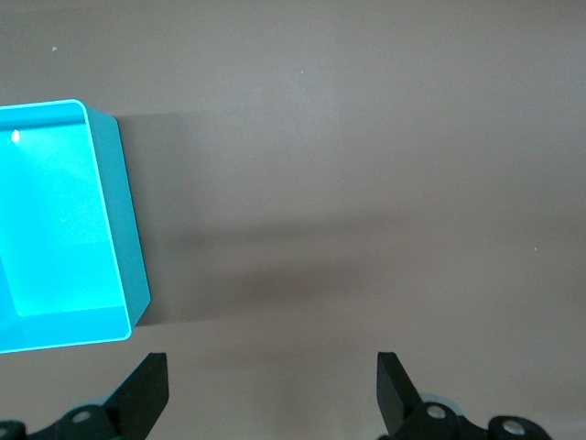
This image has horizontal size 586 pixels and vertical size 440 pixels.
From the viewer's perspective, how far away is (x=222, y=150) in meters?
0.539

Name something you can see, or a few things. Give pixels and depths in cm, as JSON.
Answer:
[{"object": "turquoise bin", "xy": [128, 265], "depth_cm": 50.8}]

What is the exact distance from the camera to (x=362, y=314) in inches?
23.75

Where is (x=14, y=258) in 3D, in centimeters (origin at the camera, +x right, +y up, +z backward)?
(-45.0, -5.4, -56.2)

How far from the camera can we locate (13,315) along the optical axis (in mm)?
575

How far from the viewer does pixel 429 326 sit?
0.612 m

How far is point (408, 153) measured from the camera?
1.794 feet

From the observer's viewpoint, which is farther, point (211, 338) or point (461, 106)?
point (211, 338)

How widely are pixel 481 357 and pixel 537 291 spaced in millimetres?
151

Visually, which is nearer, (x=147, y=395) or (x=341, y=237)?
(x=147, y=395)

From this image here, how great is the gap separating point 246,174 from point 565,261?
55.0 cm

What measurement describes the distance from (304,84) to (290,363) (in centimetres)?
46.0

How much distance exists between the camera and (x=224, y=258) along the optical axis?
22.64 inches

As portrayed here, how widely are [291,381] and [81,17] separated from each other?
2.143 feet

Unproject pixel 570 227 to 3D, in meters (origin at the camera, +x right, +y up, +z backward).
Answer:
(0.454, -0.006, -0.580)

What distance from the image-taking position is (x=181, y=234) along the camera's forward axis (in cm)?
56.4

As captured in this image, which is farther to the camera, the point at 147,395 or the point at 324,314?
the point at 324,314

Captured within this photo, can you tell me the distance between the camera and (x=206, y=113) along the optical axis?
526 millimetres
